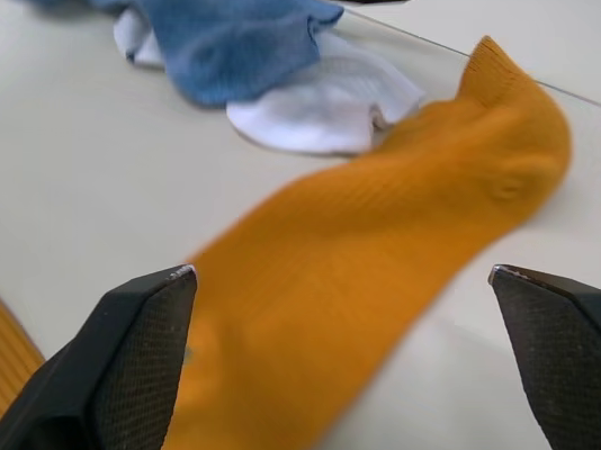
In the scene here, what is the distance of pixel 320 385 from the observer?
0.481ft

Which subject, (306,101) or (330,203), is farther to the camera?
(306,101)

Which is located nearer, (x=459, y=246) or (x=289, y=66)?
(x=459, y=246)

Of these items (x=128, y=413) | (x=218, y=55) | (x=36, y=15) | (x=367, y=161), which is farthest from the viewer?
(x=36, y=15)

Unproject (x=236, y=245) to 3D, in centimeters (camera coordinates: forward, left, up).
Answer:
(18.0, 2.6, -0.9)

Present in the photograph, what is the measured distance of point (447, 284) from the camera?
0.171 metres

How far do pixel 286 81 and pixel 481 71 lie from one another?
0.097 meters

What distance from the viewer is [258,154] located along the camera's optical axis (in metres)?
0.215

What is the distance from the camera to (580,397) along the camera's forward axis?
70 mm

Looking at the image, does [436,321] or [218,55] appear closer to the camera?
[436,321]

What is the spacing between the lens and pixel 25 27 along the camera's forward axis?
0.279 metres

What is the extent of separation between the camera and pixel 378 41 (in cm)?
26.4

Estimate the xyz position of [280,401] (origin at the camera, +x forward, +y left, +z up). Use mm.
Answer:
(143, 6, -58)

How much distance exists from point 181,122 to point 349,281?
0.408 feet

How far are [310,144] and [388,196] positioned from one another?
0.053m

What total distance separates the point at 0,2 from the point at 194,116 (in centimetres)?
18.1

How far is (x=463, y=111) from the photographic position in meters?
0.188

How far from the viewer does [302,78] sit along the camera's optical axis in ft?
0.758

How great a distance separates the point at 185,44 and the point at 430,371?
0.667 ft

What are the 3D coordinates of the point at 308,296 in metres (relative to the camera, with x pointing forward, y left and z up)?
(0.165, -0.003, -0.027)

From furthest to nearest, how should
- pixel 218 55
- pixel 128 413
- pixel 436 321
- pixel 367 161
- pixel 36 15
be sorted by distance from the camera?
1. pixel 36 15
2. pixel 218 55
3. pixel 367 161
4. pixel 436 321
5. pixel 128 413

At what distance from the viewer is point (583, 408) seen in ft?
0.226

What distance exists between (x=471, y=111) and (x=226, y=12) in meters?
0.147
